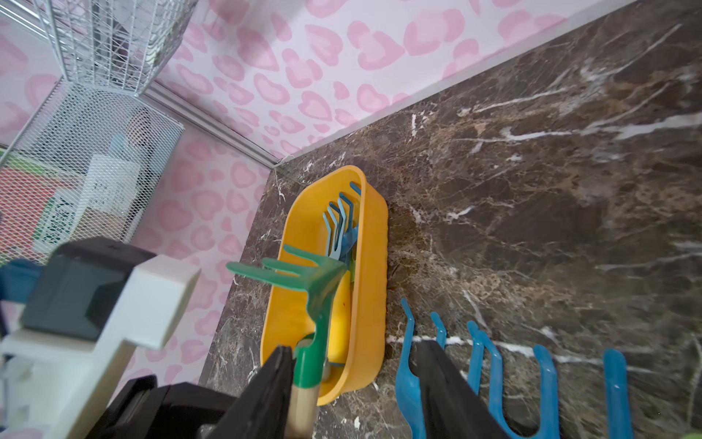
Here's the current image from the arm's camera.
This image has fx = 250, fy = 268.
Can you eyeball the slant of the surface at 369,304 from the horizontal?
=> Approximately 79 deg
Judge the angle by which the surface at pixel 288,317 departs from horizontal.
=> Approximately 79 deg
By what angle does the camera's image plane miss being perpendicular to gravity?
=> Approximately 51 deg
